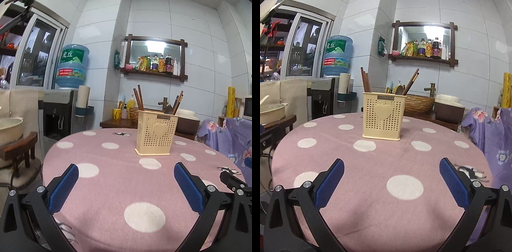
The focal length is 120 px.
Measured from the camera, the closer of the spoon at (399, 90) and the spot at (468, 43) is the spoon at (399, 90).
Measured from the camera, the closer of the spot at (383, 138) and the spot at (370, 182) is the spot at (370, 182).
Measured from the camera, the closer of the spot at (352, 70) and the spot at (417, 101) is the spot at (417, 101).
